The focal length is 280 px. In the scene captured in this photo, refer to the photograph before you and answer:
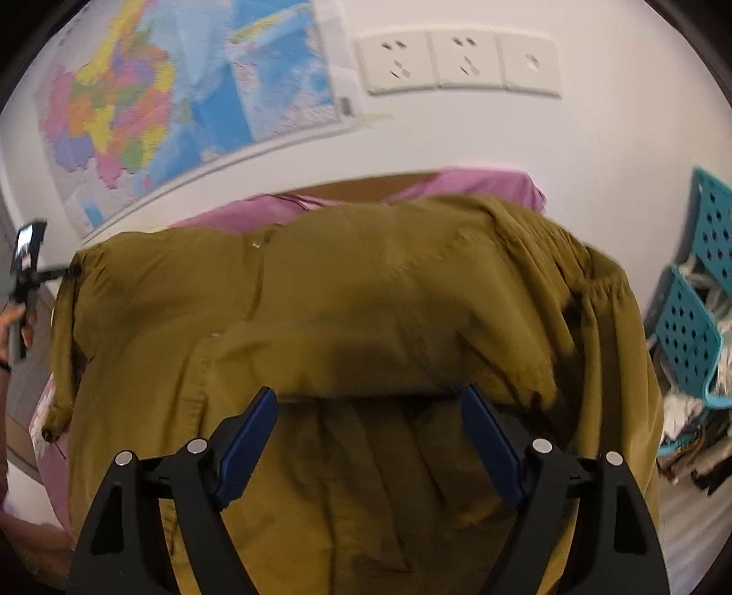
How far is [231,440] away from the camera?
0.244 feet

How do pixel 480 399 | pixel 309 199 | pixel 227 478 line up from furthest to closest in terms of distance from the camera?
1. pixel 309 199
2. pixel 480 399
3. pixel 227 478

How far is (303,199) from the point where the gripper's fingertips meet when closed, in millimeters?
316

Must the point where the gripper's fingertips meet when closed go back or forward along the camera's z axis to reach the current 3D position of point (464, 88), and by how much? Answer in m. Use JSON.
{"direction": "forward", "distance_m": 0.101}

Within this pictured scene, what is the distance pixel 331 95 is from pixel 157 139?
32.2 centimetres

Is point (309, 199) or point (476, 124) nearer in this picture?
point (476, 124)

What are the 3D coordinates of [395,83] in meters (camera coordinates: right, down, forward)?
(0.032, -0.261, 0.243)

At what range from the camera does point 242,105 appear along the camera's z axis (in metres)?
0.276

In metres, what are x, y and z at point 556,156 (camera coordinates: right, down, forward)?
(0.238, -0.197, 0.255)

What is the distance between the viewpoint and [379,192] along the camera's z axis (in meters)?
0.343

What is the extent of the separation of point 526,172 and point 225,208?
443 millimetres

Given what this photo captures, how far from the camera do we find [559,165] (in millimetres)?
263

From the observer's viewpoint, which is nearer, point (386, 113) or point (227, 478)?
point (227, 478)

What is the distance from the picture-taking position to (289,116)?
287 mm

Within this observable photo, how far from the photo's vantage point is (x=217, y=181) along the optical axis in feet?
1.206

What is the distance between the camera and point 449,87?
233 mm

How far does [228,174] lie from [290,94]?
0.528 ft

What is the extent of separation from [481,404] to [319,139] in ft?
1.149

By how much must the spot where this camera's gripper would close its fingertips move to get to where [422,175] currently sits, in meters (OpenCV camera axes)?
(0.067, -0.208, 0.189)

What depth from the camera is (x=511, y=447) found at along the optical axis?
70 mm

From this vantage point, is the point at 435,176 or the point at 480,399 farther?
the point at 435,176

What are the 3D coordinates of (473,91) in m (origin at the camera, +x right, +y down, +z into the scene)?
(0.120, -0.251, 0.230)

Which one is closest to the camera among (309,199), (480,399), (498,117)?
(480,399)

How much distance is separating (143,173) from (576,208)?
730 millimetres

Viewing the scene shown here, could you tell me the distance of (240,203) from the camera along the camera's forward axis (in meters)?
0.382

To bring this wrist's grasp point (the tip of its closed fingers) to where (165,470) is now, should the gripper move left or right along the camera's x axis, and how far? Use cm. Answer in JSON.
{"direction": "left", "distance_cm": 6.1}

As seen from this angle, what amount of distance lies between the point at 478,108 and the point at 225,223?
0.397m
